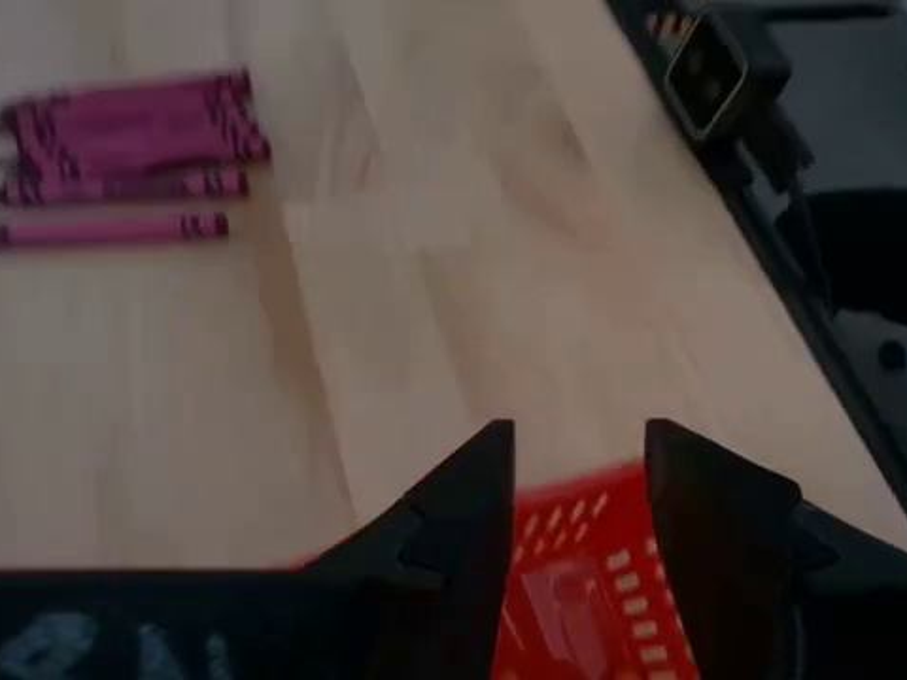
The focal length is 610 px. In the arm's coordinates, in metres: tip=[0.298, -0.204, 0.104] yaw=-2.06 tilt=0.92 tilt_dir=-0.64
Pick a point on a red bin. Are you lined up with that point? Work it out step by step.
Red bin: at (579, 577)
Where the gripper would land if it went straight down: (503, 575)
Error right in the picture ≈ 0.025 m
Error up in the picture ≈ 0.000 m
Picture right, in the arm's axes = (cos(yaw), sin(yaw)) = (cos(-2.06), sin(-2.06)) = (-0.470, -0.883)
Picture up, in the arm's axes = (-sin(yaw), cos(yaw)) = (0.883, -0.470)
Move = error right × picture right + error up × picture up = 0.025 × (-0.470, -0.883) + 0.000 × (0.883, -0.470) = (-0.012, -0.022) m
New position = tip + move = (0.298, -0.204) + (-0.012, -0.022) = (0.286, -0.226) m
Distance to move = √((-0.012)² + (-0.022)²) = 0.025 m
Lined up (within 0.02 m)? 0.025 ≥ 0.02, so no
